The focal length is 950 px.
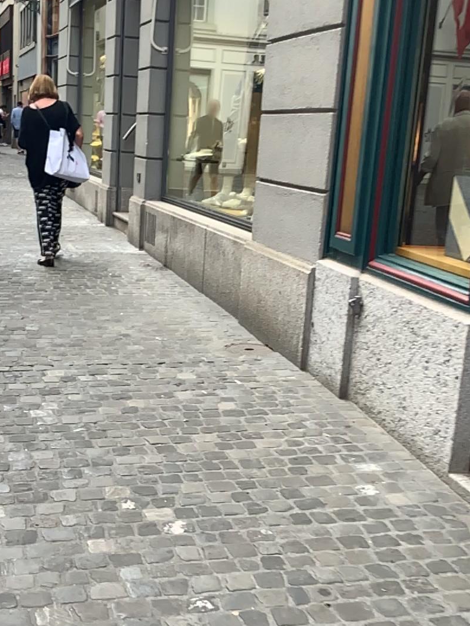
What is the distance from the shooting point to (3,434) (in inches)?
150

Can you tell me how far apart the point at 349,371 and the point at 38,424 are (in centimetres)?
149

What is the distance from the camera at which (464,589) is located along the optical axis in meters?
2.73

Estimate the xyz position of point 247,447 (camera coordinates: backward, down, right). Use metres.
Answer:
(-3.83, 0.55, 0.05)

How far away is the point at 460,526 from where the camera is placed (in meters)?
3.15

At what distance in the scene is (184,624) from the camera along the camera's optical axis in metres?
2.45

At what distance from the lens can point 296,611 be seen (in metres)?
2.56

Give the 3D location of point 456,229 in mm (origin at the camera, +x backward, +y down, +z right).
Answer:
(-4403, -381, 1017)

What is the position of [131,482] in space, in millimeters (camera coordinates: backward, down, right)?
(-3390, 613, -372)

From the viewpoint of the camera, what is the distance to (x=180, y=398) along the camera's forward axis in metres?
4.41

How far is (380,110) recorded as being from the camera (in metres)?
4.36

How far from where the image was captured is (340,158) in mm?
4473

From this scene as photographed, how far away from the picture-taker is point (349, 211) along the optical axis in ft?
14.6
